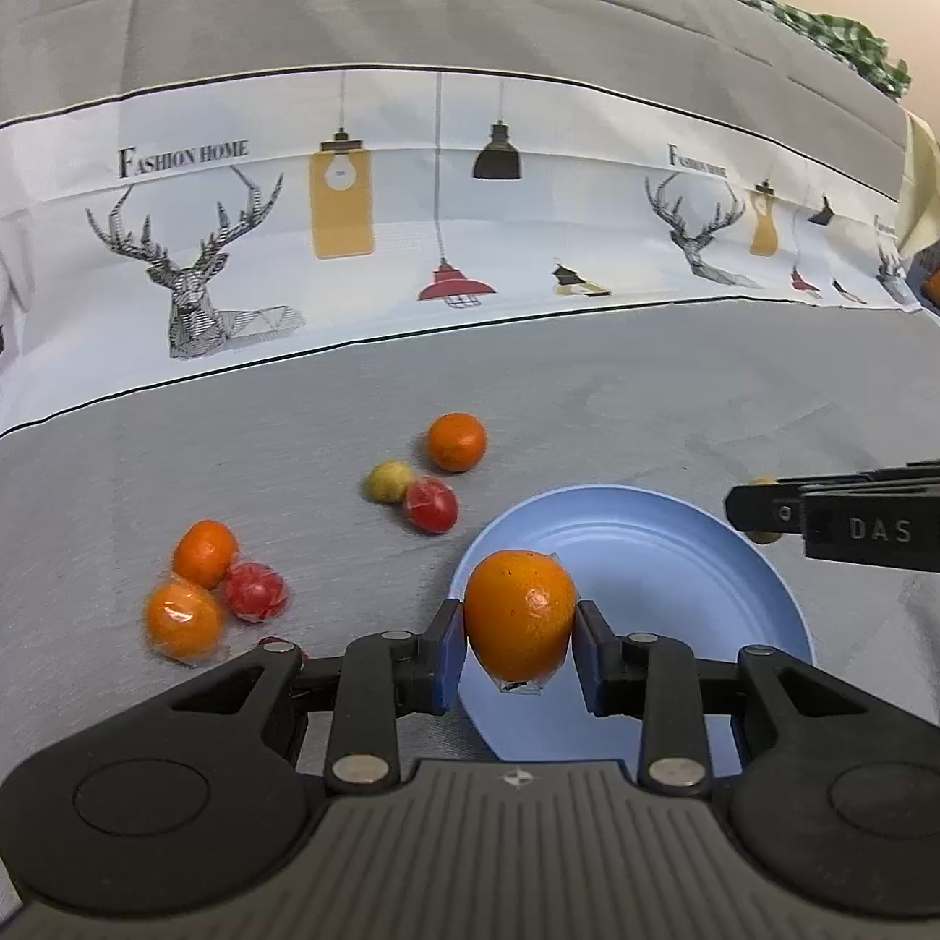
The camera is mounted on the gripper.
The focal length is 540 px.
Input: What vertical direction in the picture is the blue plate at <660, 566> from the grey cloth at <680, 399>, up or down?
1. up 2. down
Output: 2
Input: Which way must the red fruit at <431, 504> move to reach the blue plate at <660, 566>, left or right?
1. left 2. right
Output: 2
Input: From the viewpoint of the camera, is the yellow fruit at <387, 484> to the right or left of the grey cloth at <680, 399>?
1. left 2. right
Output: 1
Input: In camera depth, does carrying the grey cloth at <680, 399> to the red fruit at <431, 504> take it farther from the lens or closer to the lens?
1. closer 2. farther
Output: 1
